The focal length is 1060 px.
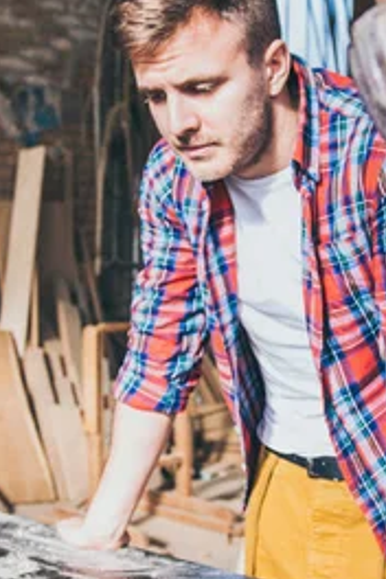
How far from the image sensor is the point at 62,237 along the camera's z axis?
749 centimetres

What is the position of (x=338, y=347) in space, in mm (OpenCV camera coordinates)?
(334, 134, 2433)

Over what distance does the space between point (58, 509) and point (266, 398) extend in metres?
3.54

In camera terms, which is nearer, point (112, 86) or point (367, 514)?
point (367, 514)

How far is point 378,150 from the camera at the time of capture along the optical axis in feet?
7.65

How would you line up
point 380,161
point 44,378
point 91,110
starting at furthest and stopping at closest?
point 91,110 > point 44,378 > point 380,161

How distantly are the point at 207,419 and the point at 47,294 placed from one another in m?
1.40

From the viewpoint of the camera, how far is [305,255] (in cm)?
239

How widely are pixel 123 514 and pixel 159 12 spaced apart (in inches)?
43.4

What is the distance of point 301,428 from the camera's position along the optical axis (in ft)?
8.65

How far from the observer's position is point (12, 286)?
278 inches

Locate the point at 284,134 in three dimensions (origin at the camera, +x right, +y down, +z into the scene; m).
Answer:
(0.21, -0.35, 2.46)

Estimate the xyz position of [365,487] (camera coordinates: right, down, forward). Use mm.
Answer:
(404, 466, 2475)

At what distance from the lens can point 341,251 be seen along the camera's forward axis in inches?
92.7

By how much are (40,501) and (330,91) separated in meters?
4.57

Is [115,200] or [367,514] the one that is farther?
[115,200]

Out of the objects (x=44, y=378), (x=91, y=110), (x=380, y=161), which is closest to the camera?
(x=380, y=161)

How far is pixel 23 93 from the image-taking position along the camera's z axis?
300 inches

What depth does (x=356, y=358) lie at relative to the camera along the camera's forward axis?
2436mm

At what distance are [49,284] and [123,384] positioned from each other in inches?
189

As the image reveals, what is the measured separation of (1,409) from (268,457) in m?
4.06

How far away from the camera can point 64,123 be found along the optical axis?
7.89 meters
